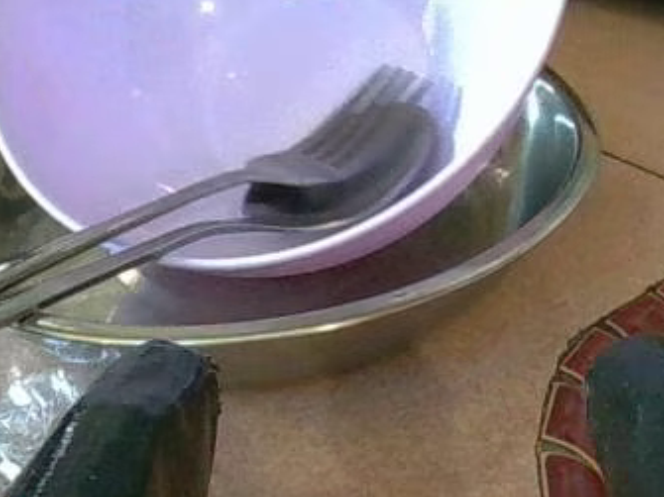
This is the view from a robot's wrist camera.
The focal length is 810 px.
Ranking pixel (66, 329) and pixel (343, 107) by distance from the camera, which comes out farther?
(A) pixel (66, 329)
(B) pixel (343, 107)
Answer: (B) pixel (343, 107)
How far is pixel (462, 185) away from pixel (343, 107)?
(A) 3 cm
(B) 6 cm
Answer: (B) 6 cm
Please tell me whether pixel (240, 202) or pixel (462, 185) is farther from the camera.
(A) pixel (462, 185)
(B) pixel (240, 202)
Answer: (B) pixel (240, 202)
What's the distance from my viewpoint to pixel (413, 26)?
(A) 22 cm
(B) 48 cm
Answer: (A) 22 cm
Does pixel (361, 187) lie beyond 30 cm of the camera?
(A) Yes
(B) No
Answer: (B) No
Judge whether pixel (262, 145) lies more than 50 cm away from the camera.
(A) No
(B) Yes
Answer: (A) No
